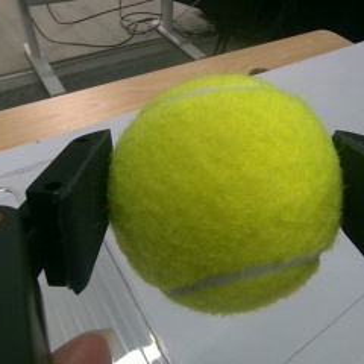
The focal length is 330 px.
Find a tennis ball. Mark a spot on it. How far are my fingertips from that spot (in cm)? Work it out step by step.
Where the fingertips would meet: at (214, 167), depth ≈ 10.8 cm
Tennis ball: at (223, 188), depth ≈ 7.9 cm
Forward = object depth - fingertip depth = 7.9 - 10.8 = -2.9 cm
Right of the fingertips ≈ 0.1 cm
Down from the fingertips ≈ 0.6 cm
Total distance = √(forward² + right² + down²) = √((-2.9)² + 0.1² + 0.6²) = 3.0 cm
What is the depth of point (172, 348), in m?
0.22
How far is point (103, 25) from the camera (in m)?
2.08
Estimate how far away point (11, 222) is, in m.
0.07
